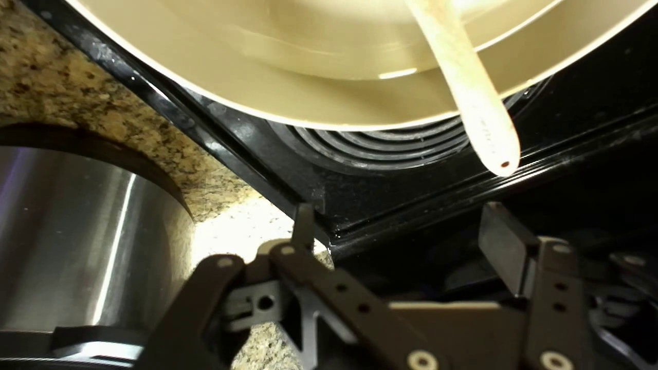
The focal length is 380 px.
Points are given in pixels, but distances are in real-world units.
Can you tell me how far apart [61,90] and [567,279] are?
34.8 centimetres

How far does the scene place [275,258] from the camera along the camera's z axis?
115 mm

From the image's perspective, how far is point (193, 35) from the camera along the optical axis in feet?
0.57

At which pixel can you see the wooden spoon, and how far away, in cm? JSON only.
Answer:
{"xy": [466, 85], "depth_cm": 17.6}

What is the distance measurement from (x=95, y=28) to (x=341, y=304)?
205mm

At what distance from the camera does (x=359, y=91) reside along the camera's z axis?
0.705 feet

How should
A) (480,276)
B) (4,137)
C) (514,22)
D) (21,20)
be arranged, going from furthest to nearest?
(480,276) > (4,137) > (21,20) > (514,22)

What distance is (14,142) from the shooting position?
283mm

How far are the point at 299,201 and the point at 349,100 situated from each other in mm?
168

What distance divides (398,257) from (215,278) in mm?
314

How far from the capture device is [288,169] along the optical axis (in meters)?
0.33

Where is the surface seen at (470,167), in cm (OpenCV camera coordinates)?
(13.4, -1.8, 36.3)

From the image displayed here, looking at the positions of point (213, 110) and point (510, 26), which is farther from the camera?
point (213, 110)

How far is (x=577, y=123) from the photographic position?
336mm

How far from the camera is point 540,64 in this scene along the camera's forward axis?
19.9cm

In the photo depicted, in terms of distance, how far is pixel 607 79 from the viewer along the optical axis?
0.30 m

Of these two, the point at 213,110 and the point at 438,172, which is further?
the point at 438,172

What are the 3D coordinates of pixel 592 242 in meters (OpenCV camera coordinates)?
(0.227, 0.049, 0.327)
